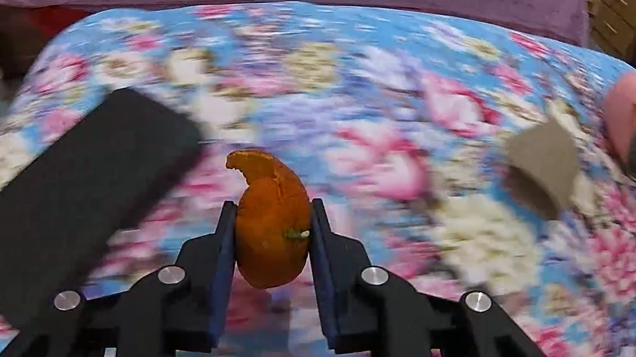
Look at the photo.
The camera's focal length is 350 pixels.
<question>depth from camera for the small orange scrap at (x=273, y=218)
(Unit: inches)</question>
<answer>3.8 in</answer>
<question>How wide is the small orange scrap at (x=273, y=218) where the fingers would close on it (inches)?</question>
<answer>0.9 in</answer>
